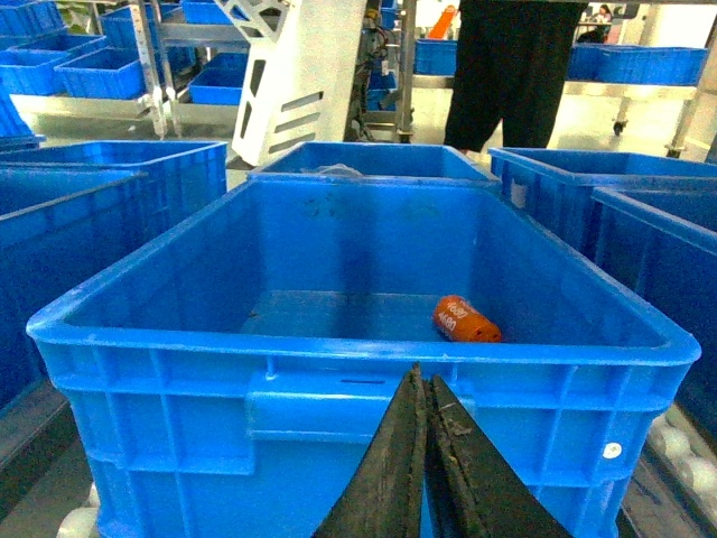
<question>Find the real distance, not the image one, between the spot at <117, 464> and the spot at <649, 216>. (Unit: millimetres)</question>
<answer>Best guess: 520 mm.</answer>
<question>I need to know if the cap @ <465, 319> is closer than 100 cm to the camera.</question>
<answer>yes</answer>
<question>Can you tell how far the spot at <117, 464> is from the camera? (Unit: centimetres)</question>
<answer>22.9 cm.</answer>
